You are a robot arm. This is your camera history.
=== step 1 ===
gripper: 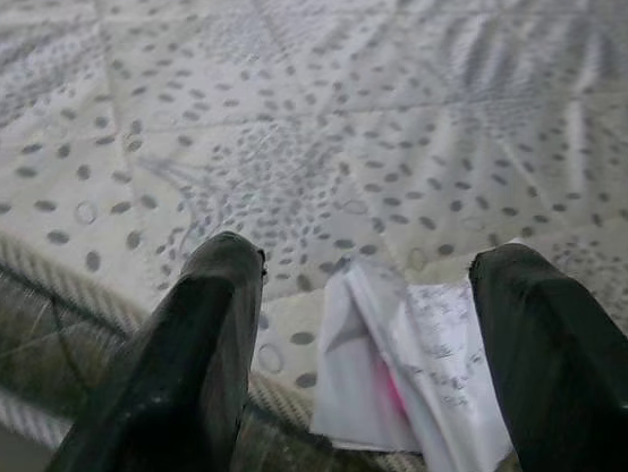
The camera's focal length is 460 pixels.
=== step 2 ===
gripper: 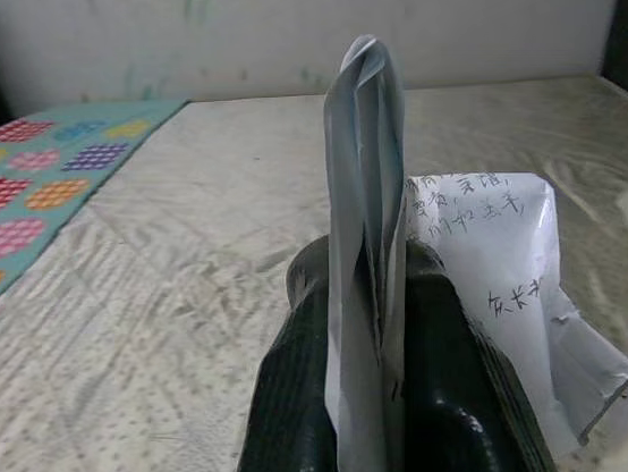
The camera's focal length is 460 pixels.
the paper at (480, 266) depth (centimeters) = 11
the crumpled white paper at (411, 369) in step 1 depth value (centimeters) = 17
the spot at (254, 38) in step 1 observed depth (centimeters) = 29
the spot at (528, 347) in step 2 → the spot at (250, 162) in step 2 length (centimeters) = 96
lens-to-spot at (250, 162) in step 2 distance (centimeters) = 103
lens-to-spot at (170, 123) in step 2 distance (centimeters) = 130
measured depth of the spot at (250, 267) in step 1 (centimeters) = 9
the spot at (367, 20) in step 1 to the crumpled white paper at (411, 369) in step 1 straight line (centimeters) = 26
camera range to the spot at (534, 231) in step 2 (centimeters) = 11
